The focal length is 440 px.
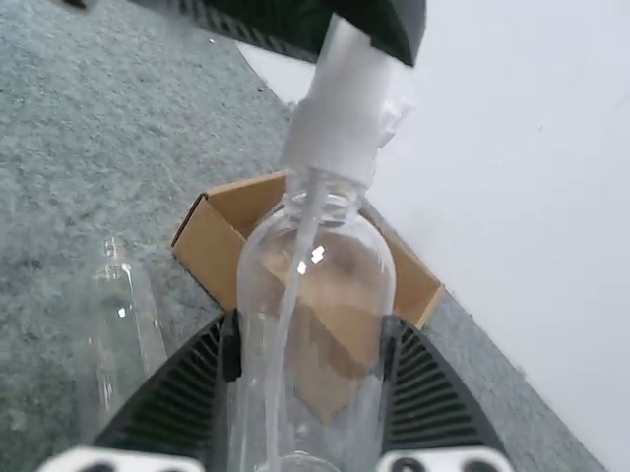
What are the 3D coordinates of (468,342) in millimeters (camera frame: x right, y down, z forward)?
(136, 101, 425)

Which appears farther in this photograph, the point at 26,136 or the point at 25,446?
the point at 26,136

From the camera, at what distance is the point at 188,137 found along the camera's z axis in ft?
1.281

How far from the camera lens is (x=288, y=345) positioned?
0.405 feet

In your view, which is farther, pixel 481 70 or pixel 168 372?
pixel 481 70

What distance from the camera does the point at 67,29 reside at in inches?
15.59

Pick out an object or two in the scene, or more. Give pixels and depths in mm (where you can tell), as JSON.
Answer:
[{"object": "uncapped clear bottle", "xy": [123, 315]}, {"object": "cardboard box", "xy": [212, 230], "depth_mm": 261}]

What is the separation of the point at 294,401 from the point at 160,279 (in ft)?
0.532

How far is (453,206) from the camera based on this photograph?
0.473 metres

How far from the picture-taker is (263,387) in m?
0.127

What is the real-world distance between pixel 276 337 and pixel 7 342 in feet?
0.462

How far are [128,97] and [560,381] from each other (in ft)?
1.552

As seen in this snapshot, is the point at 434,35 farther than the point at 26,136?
Yes

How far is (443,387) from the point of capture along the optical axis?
9.7 cm

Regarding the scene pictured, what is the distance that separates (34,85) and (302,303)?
0.307 m

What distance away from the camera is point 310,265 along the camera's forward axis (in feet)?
0.387

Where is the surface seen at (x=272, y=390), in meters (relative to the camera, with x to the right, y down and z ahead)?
(-0.015, 0.044, 0.127)

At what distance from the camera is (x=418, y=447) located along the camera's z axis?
0.084 metres
